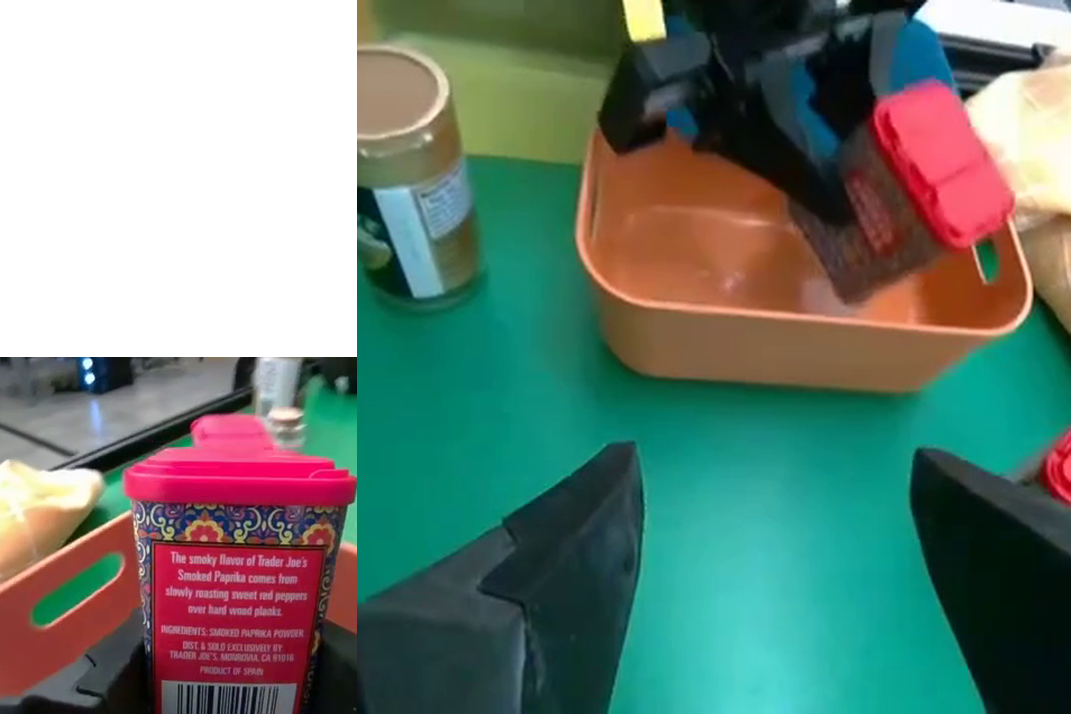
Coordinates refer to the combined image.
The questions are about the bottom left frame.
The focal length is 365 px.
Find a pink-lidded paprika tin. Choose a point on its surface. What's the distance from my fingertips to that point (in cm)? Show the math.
Where the fingertips would meet: at (219, 626), depth ≈ 11.0 cm
Pink-lidded paprika tin: at (237, 570), depth ≈ 7.1 cm
Forward = object depth - fingertip depth = 7.1 - 11.0 = -3.9 cm
Right of the fingertips ≈ 0.0 cm
Down from the fingertips ≈ -1.8 cm
Straight-line distance = √(forward² + right² + down²) = √((-3.9)² + 0.0² + (-1.8)²) = 4.3 cm
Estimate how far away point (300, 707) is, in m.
0.081
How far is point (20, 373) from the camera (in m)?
3.513
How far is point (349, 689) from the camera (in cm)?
7.0
